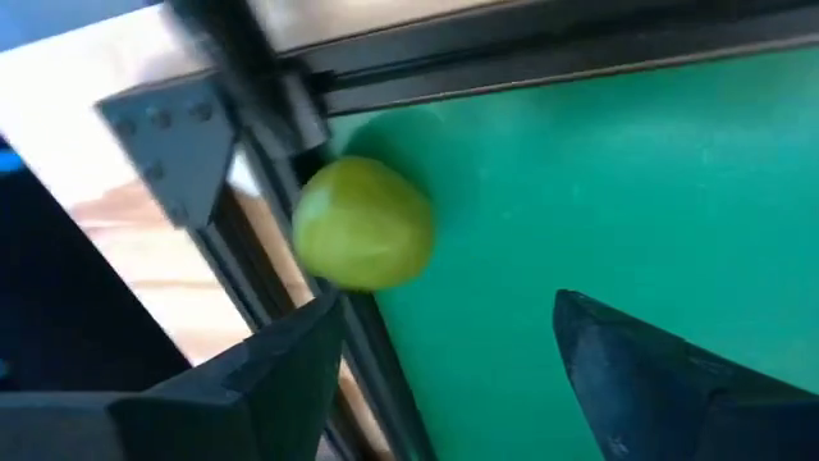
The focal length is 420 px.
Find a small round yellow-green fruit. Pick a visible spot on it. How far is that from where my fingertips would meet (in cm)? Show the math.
Where the fingertips would meet: at (451, 307), depth ~ 11.0 cm
Small round yellow-green fruit: at (362, 217), depth ~ 13.6 cm
Ahead = object depth - fingertip depth = 13.6 - 11.0 = 2.6 cm
Right of the fingertips ~ -2.7 cm
Down from the fingertips ~ -2.5 cm
Total distance = sqrt(ahead**2 + right**2 + down**2) = sqrt(2.6**2 + (-2.7)**2 + (-2.5)**2) = 4.5 cm
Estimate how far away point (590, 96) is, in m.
0.132
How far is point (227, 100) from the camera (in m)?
0.145
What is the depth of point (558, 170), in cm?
14.9
